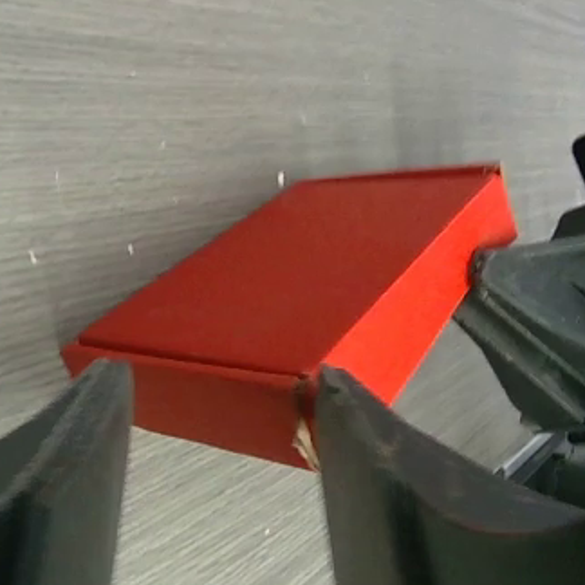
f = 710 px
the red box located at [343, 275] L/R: Right
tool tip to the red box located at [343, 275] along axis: 43mm
